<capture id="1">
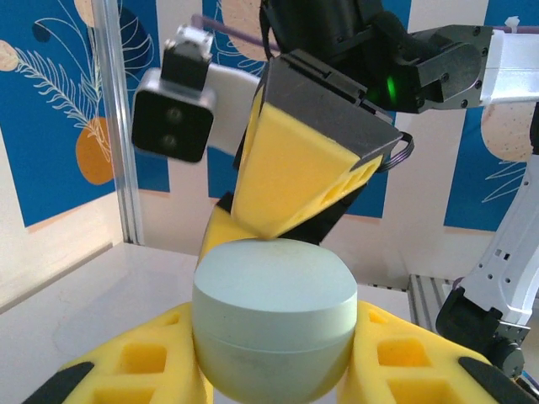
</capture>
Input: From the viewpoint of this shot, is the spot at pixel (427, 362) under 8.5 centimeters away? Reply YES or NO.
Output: YES
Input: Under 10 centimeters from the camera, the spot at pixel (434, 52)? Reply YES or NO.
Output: NO
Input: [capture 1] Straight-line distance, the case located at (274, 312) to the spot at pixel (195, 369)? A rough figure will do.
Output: about 2 centimeters
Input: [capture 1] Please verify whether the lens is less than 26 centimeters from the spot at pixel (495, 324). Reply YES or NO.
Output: NO
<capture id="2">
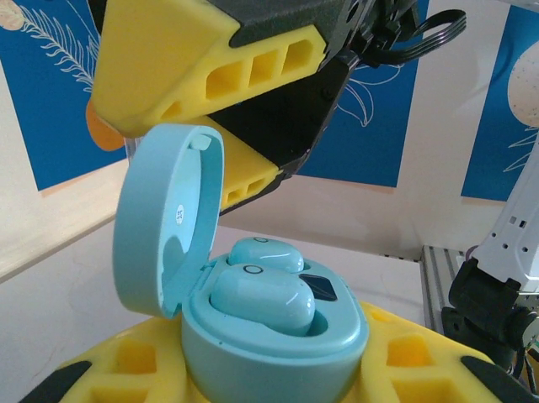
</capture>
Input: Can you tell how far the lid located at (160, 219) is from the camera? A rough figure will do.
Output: about 6 centimeters
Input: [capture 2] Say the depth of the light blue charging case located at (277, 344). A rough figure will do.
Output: about 5 centimeters
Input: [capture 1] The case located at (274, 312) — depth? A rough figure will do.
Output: about 7 centimeters
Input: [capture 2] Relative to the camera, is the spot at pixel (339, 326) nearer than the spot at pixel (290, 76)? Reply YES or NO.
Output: YES
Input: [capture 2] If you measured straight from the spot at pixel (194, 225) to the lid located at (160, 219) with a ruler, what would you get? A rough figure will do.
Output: about 4 centimeters
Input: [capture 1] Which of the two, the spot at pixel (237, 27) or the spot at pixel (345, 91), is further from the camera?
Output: the spot at pixel (237, 27)
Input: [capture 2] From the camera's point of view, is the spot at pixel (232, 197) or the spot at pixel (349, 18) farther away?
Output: the spot at pixel (232, 197)
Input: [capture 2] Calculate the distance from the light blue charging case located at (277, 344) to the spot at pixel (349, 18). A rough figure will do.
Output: about 9 centimeters
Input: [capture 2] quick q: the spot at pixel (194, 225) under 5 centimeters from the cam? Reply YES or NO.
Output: NO
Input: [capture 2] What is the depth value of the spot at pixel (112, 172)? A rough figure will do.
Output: about 82 centimeters
